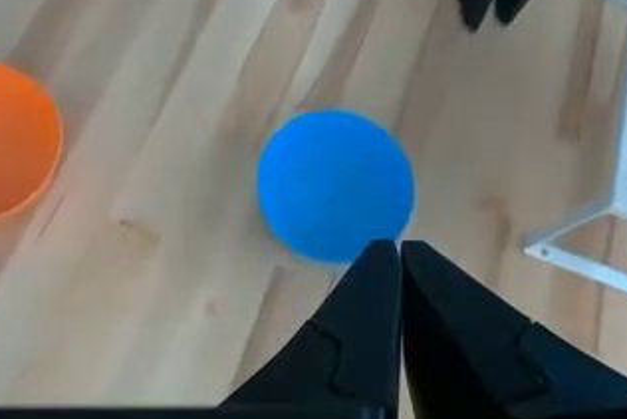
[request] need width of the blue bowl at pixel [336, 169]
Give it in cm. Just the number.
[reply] 11.6
